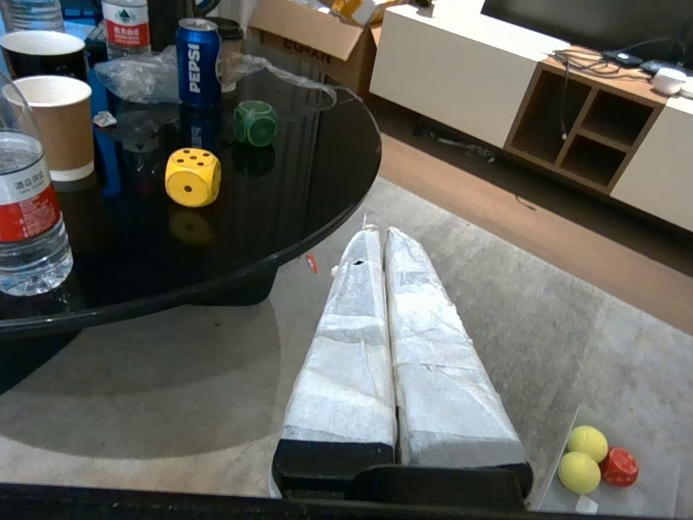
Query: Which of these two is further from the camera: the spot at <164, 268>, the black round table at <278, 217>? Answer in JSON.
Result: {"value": "black round table at <278, 217>"}
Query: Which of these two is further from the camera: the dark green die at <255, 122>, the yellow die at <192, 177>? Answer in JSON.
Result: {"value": "dark green die"}
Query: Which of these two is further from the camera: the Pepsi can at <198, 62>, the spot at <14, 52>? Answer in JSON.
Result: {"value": "Pepsi can at <198, 62>"}
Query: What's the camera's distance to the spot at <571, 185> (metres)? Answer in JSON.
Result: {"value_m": 1.752}
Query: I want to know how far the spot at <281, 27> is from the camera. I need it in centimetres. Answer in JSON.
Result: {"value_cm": 194.1}
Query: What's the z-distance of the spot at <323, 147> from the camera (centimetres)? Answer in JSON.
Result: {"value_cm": 69.0}
